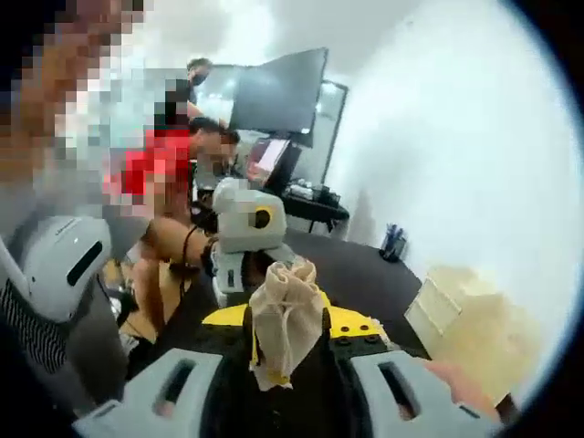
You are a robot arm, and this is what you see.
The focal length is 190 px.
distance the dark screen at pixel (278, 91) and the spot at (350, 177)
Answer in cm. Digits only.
111.2
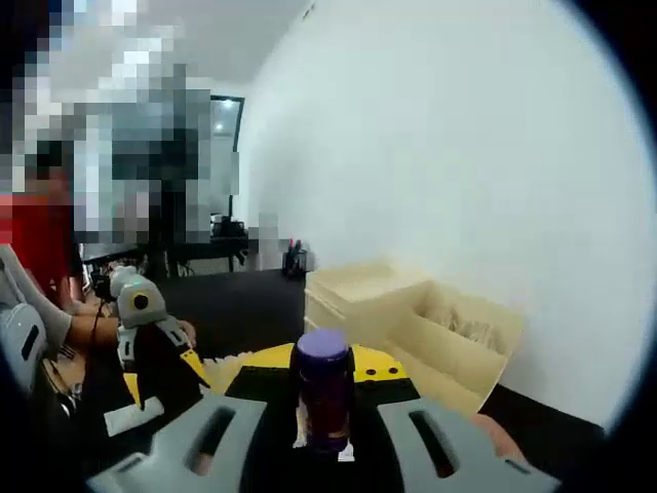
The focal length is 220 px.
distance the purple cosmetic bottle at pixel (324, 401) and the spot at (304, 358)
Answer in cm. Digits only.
2.9
